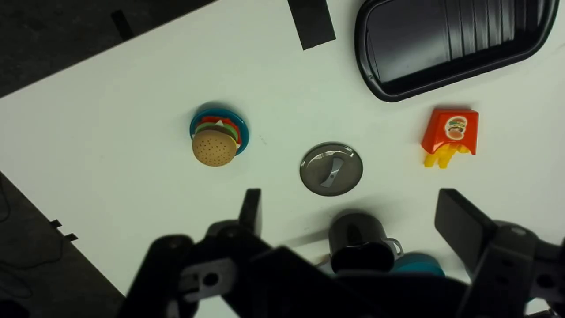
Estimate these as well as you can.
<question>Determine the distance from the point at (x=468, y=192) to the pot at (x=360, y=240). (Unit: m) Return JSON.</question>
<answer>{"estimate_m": 0.233}</answer>
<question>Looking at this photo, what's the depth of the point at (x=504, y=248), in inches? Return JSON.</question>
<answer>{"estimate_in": 3.9}</answer>
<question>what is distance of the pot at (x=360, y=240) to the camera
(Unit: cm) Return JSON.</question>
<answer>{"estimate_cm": 56.2}</answer>
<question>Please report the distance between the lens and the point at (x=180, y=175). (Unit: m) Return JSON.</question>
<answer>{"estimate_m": 0.605}</answer>
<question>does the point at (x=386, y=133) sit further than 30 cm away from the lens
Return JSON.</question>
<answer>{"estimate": true}</answer>
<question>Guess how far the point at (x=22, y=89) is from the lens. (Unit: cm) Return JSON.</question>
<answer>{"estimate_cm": 52.5}</answer>
